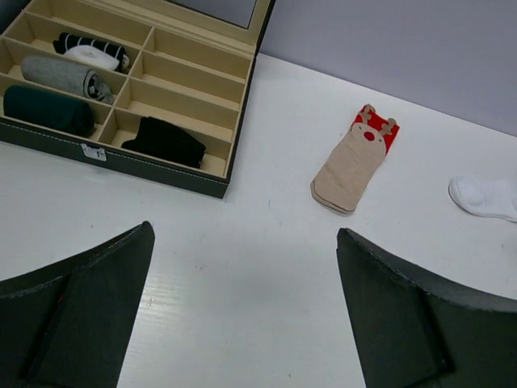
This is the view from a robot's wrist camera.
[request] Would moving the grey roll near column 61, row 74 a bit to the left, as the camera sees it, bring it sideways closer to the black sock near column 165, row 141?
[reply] No
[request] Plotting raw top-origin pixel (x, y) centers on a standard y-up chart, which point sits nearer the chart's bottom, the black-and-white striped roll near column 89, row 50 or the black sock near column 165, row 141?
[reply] The black-and-white striped roll
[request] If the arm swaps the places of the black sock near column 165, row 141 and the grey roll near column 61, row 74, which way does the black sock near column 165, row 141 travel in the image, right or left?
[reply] Left
